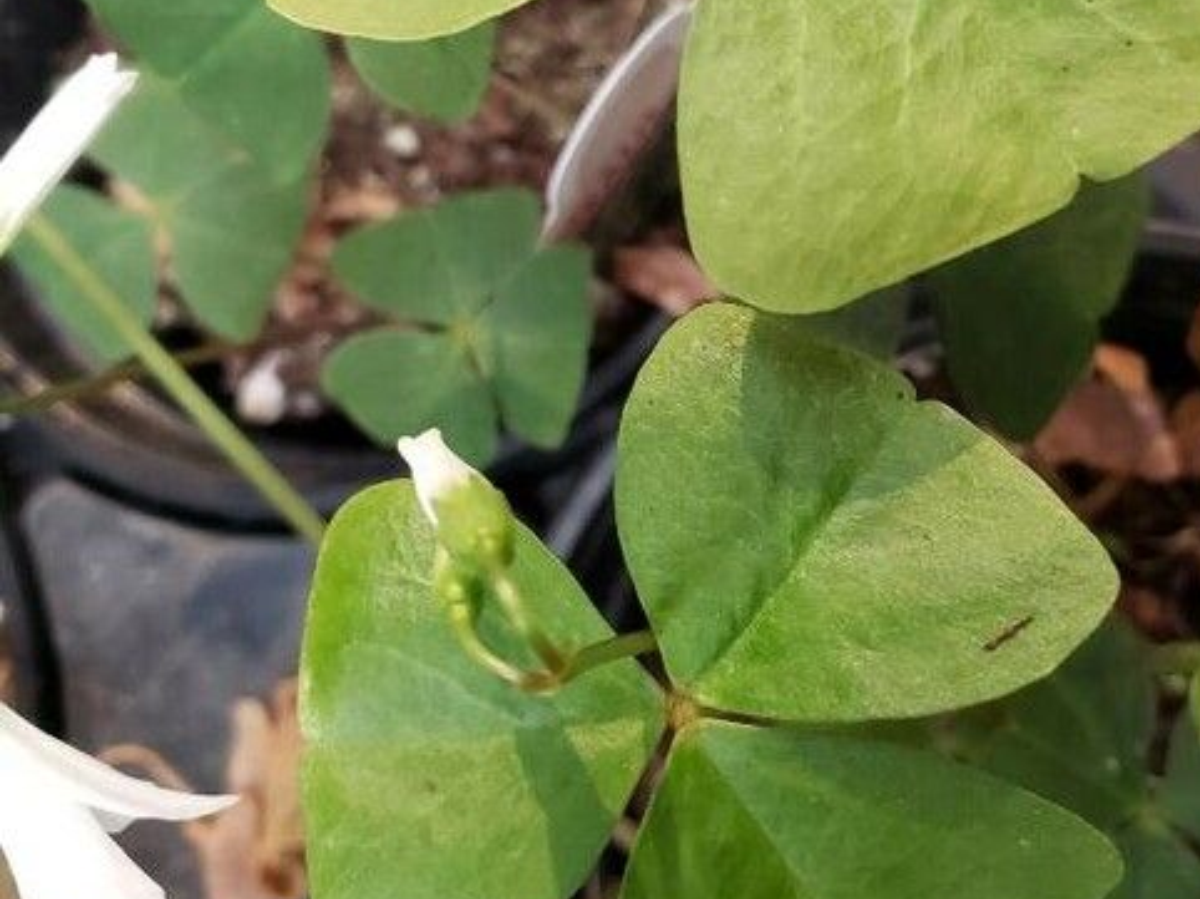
Measured from the camera, the plant stem located at [180, 384] is 0.191 m away.
